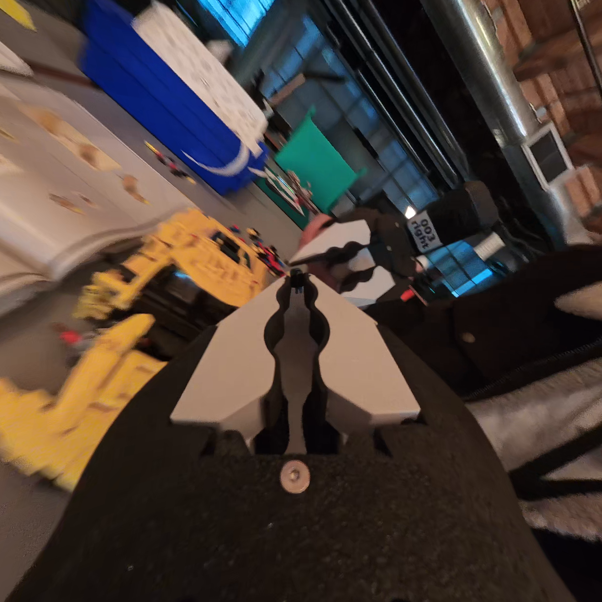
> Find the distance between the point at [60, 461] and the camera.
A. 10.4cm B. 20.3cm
A
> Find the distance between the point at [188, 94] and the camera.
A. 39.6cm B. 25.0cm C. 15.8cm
A
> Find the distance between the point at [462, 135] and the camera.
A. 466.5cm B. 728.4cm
A
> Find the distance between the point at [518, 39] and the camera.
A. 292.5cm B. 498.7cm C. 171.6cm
A
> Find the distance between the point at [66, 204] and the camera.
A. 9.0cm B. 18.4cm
B
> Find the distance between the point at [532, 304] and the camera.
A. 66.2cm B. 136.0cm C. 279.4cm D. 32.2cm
D
